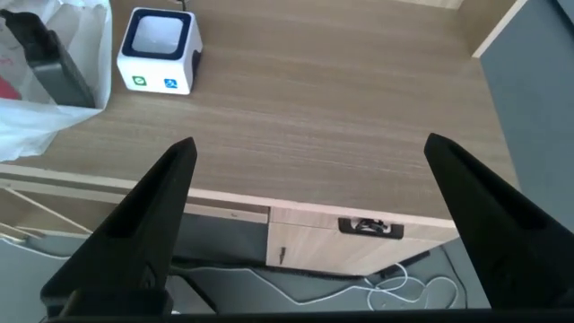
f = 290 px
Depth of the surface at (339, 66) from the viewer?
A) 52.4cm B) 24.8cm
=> A) 52.4cm
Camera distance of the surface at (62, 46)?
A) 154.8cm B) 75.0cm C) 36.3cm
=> C) 36.3cm
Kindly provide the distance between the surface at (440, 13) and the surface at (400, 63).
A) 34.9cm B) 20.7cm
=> B) 20.7cm
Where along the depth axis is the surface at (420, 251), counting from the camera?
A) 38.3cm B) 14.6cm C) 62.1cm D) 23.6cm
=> C) 62.1cm
